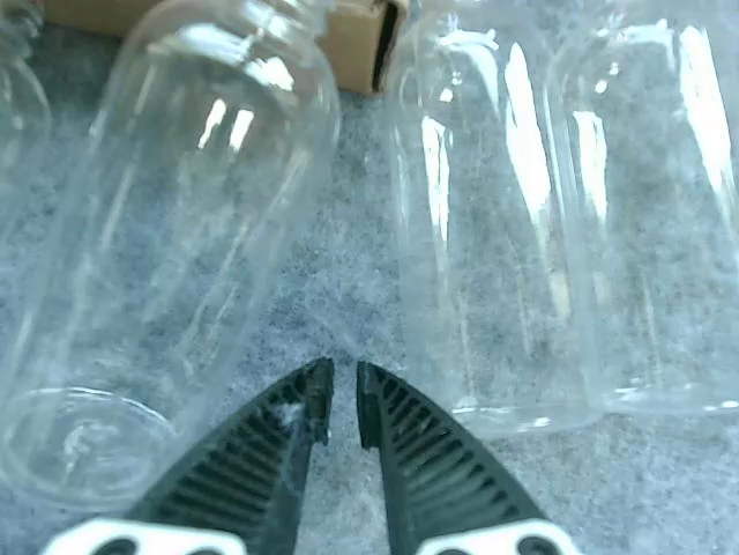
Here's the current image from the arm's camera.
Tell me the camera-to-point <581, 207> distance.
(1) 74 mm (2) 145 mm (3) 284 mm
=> 2
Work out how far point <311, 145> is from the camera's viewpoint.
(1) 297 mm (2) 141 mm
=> 2
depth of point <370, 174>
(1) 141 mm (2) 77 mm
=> 1
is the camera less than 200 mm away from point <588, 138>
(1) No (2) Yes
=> 2
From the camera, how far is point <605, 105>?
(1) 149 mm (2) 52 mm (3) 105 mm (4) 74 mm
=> 1
